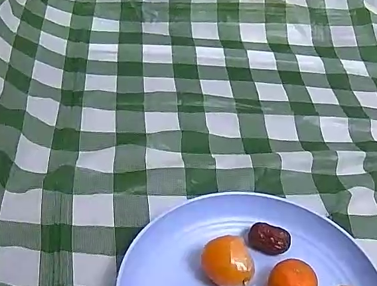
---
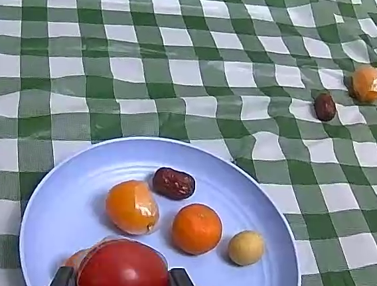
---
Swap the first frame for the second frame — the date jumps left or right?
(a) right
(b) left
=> b
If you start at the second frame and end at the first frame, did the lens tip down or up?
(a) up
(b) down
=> a
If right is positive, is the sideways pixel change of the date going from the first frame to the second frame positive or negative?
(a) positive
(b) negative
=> b
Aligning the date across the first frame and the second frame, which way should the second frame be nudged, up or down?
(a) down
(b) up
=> a
